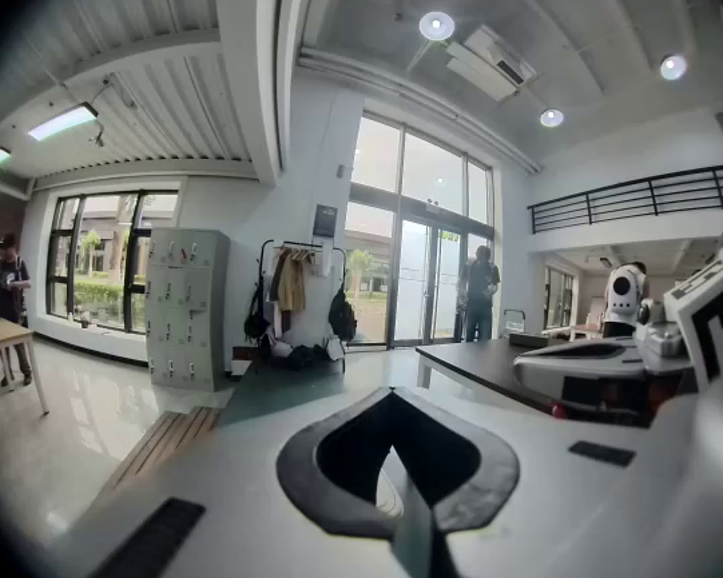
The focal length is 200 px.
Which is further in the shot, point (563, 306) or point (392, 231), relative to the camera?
point (563, 306)

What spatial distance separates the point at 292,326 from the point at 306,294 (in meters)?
0.474

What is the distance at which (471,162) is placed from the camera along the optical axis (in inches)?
154.22

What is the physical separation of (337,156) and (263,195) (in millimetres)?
1252

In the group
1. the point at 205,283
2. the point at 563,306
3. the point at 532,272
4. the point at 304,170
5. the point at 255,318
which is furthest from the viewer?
the point at 563,306

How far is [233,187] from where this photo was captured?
2443 mm

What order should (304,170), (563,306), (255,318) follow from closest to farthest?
(255,318)
(304,170)
(563,306)

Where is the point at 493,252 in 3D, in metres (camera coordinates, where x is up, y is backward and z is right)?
(0.873, -4.123, 3.120)

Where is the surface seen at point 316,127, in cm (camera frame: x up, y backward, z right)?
(253.7, -268.9, -78.9)

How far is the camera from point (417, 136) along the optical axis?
346.2 cm

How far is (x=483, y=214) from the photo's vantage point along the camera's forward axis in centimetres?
409.4

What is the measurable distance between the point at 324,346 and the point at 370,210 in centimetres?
229.1

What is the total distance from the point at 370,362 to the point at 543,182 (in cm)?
617.3

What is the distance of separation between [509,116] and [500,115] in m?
0.223

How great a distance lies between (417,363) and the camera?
2.783 m

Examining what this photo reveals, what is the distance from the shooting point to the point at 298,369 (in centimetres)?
232.9

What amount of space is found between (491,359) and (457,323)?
3.416m

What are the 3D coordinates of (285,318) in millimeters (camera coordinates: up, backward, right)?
(-357, -2428, -936)

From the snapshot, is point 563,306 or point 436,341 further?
point 563,306

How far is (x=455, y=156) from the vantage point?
148.37 inches

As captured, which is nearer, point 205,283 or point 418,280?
point 205,283

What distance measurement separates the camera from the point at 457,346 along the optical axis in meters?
1.003

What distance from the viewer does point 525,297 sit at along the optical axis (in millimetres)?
4249
